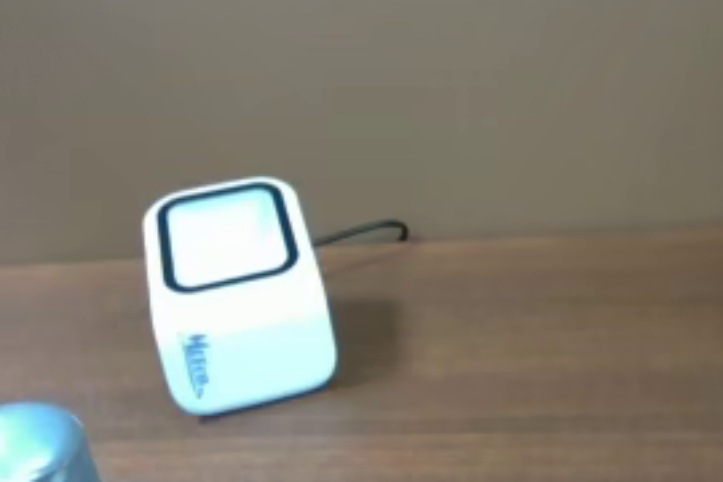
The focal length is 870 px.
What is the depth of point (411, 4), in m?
0.561
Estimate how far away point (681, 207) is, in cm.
61.1
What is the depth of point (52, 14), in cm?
58.4
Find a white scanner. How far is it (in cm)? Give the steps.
Location: (245, 336)
Opposite edges: (150, 313), (320, 275)
Apparent size = sqrt((320 - 150)^2 + (313 - 275)^2) = 174 px
Physical size ≈ 8.9 cm
Depth = focal length * physical size / apparent size = 870 * 8.9 / 174 = 44.5 cm
